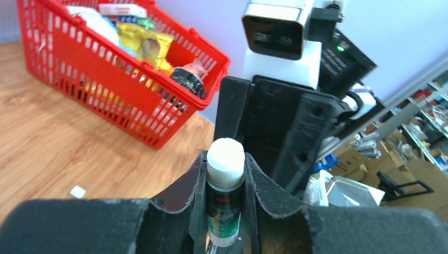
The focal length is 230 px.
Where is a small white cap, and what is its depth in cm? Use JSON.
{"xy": [226, 156], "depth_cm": 10.0}
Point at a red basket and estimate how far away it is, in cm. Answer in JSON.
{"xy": [73, 59], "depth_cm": 50.1}
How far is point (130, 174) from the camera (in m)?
0.557
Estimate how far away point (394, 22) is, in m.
0.629
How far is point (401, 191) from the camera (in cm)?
239.8
